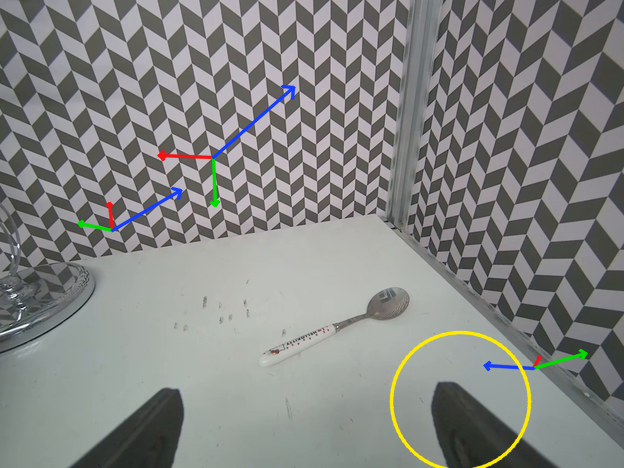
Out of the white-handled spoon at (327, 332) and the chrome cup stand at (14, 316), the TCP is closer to the white-handled spoon.
